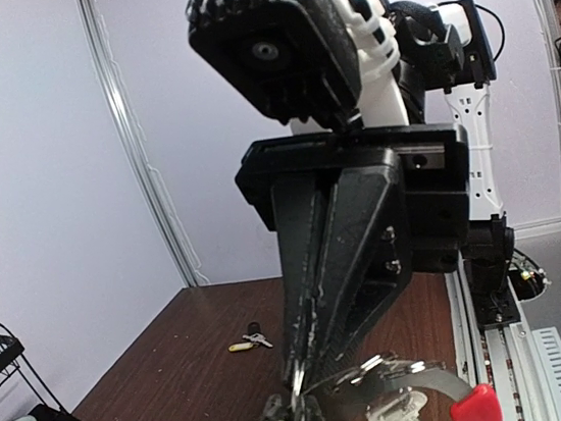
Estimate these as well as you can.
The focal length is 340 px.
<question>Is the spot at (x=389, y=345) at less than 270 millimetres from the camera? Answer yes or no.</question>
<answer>No.</answer>
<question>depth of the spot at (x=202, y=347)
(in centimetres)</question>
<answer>Approximately 64.2 centimetres.</answer>
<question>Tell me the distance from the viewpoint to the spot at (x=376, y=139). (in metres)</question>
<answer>Approximately 0.131 metres.</answer>
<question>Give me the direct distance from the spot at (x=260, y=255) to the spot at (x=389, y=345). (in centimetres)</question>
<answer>Approximately 47.3 centimetres.</answer>
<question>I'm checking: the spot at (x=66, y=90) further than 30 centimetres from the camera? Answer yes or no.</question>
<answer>Yes.</answer>
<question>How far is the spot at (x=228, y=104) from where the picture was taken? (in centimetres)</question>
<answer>Approximately 76.5 centimetres.</answer>
